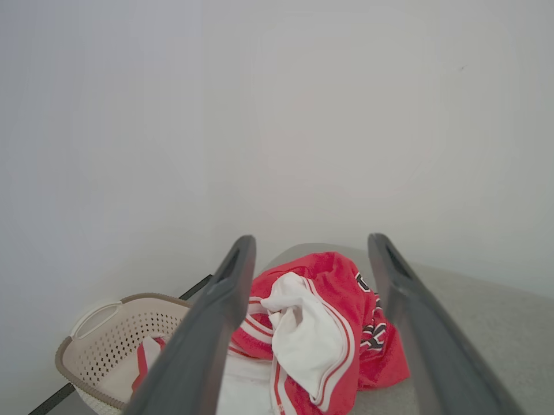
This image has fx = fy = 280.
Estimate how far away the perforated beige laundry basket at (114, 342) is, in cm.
54.2
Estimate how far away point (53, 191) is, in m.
0.452
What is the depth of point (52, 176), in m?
0.447
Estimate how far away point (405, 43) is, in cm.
51.2
